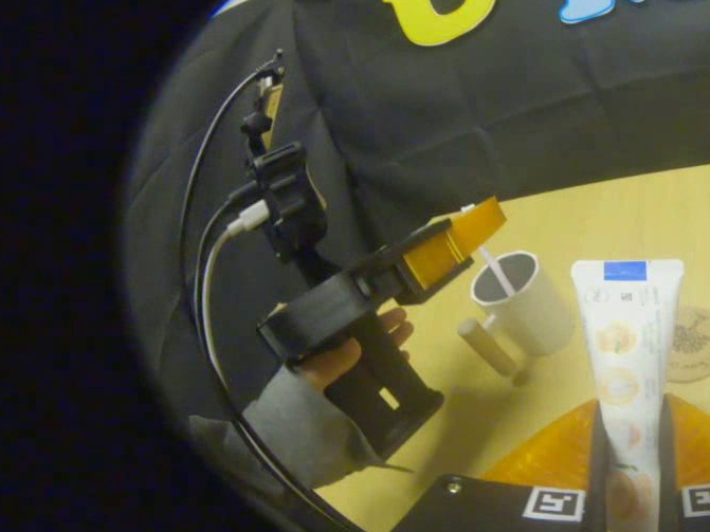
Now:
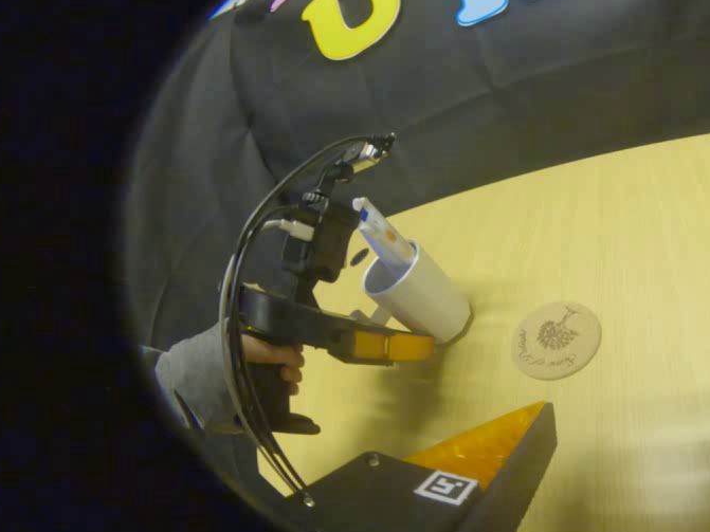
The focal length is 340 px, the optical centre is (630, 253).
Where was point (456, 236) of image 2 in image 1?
[559, 234]
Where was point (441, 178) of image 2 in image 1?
[532, 174]
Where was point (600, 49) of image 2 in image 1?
[707, 61]
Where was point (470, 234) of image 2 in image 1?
[575, 234]
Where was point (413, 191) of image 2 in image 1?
[501, 185]
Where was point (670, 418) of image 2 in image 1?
out of view
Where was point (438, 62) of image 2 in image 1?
[538, 59]
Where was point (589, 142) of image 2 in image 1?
[690, 151]
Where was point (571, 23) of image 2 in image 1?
[679, 32]
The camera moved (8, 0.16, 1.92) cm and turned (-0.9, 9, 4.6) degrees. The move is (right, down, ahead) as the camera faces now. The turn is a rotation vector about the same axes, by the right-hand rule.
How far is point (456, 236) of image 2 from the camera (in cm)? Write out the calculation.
Same point in image 1: (559, 234)
Lens distortion: too large to triangulate
Estimated depth ≈ 49.8 cm
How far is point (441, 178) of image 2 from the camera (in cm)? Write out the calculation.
Same point in image 1: (532, 174)
Lens distortion: too large to triangulate
Estimated depth ≈ 69.3 cm
